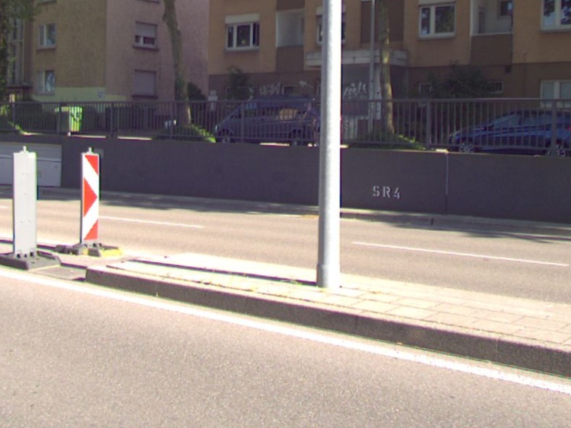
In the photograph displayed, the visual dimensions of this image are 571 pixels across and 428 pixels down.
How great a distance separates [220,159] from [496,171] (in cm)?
664

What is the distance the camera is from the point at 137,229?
40.3 feet

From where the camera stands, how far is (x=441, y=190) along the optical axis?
14.8 metres

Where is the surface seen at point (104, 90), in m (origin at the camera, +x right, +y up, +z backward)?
(-10.06, 6.67, -41.02)

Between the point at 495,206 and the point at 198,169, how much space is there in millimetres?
7354

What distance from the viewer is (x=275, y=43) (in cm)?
3372

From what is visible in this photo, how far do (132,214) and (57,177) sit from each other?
24.4 feet

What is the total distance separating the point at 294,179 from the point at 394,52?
13982 mm

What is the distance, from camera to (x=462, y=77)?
26711 millimetres

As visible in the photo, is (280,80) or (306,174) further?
(280,80)

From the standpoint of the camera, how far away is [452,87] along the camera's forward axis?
27085 millimetres

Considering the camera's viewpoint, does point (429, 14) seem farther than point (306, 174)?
Yes

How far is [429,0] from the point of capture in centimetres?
2904

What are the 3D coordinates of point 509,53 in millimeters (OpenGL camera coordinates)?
(8015, 5606, -27451)

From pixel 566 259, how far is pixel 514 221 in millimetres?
3819

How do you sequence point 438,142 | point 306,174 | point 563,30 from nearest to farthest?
point 438,142 < point 306,174 < point 563,30

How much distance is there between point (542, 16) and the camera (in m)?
26.7

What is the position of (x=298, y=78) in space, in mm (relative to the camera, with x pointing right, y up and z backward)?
(552, 5787, -33083)

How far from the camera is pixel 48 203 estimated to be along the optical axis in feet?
61.4

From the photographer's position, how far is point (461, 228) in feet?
44.9

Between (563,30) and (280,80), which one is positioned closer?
(563,30)

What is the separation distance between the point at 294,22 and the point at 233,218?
70.7 ft

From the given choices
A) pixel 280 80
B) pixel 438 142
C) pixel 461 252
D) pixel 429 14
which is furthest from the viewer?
pixel 280 80
